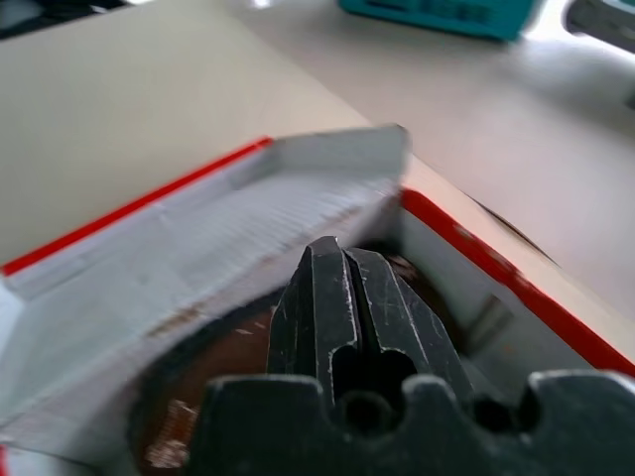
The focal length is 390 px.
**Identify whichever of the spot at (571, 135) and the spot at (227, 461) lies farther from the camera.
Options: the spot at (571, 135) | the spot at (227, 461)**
the spot at (571, 135)

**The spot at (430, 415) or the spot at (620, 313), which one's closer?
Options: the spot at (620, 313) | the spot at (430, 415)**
the spot at (430, 415)

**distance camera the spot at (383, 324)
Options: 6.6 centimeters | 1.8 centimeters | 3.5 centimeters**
6.6 centimeters

